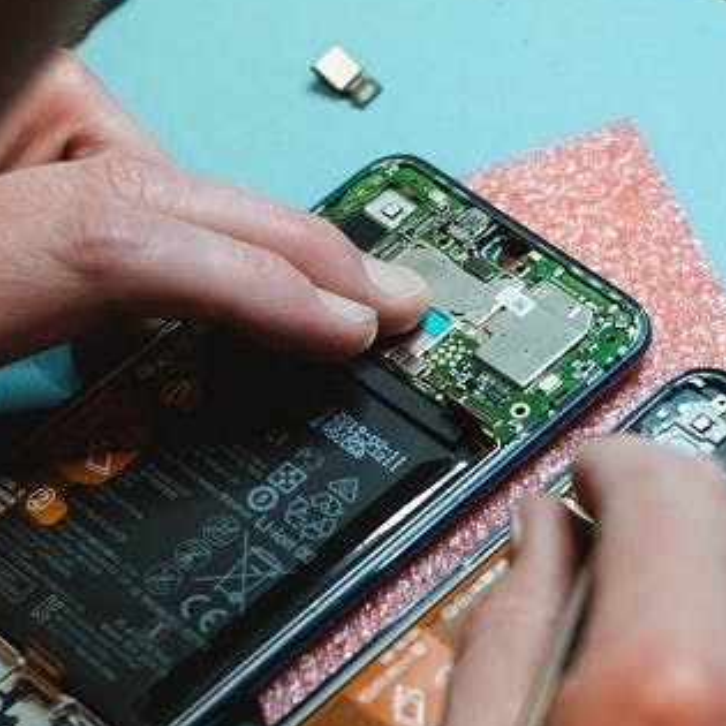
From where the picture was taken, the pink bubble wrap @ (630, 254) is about 56 centimeters away.
